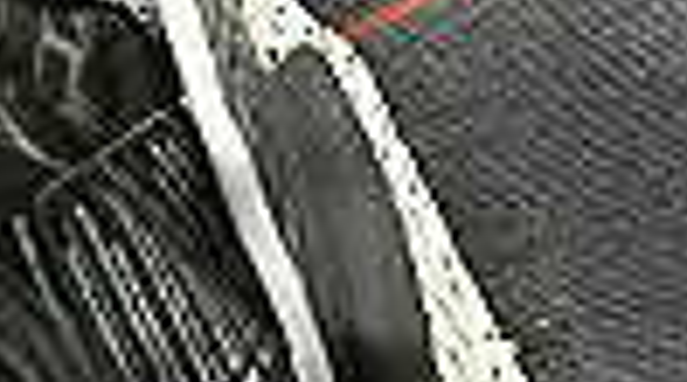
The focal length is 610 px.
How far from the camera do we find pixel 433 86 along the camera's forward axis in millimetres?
303

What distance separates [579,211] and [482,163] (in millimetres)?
45

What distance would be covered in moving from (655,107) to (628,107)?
0.034ft

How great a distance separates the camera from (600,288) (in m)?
0.28

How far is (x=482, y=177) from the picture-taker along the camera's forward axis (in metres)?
0.29

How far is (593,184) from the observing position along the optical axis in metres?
0.28

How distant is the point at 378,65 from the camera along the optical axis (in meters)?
0.31

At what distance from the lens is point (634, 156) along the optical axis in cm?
27.6

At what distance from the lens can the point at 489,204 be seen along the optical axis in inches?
11.48

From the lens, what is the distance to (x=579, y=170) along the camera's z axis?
0.28m

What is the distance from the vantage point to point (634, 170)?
276mm

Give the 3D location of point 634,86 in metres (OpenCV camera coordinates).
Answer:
(0.124, -0.046, 0.278)

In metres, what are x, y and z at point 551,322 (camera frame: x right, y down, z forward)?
(0.089, 0.056, 0.281)

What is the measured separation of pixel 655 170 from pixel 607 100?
3.5 centimetres

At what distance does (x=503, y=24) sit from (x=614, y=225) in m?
0.10

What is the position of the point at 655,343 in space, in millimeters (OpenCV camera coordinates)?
(125, 61, 269)
